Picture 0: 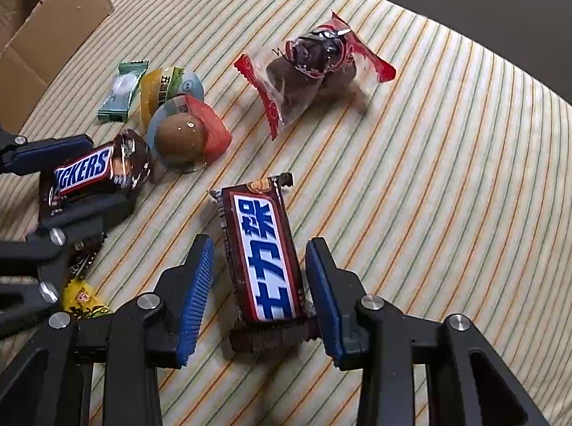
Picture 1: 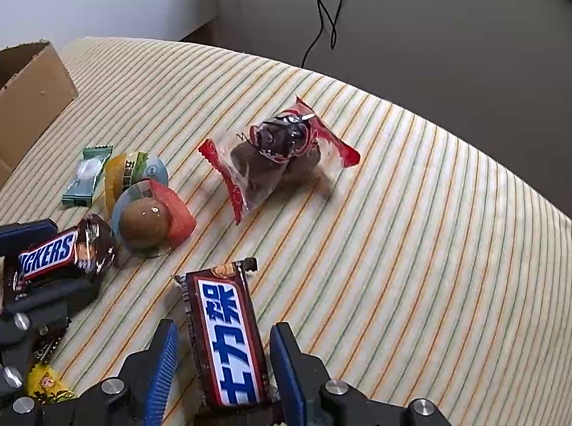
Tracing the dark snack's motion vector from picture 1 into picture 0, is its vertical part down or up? up
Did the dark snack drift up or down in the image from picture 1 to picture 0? up
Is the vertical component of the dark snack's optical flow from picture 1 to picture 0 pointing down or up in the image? up
